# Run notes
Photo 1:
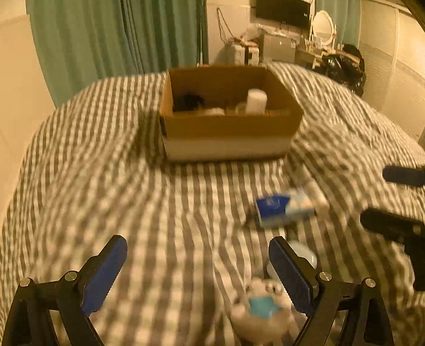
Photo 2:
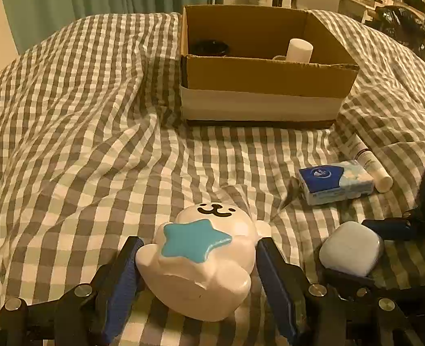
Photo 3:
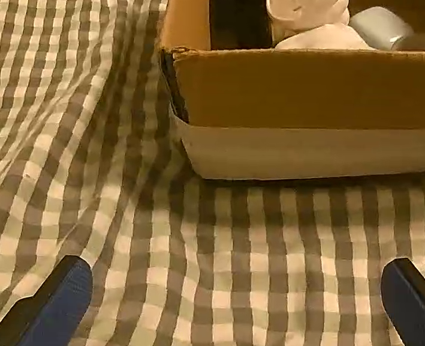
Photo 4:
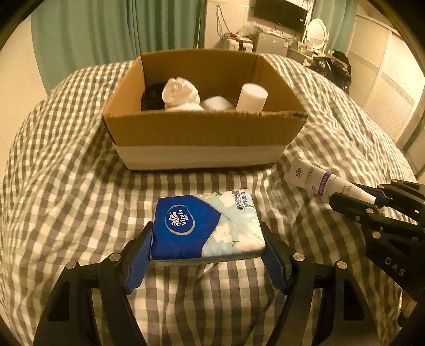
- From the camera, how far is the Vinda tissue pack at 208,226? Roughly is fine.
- 4 inches
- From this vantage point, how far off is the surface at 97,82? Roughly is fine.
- 10 inches
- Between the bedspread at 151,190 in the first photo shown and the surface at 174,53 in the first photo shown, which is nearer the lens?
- the bedspread at 151,190 in the first photo shown
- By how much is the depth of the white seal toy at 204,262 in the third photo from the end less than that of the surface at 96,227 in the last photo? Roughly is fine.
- 2 inches
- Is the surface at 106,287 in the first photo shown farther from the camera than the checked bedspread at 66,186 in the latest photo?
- no
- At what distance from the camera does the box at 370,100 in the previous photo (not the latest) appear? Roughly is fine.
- 6 inches
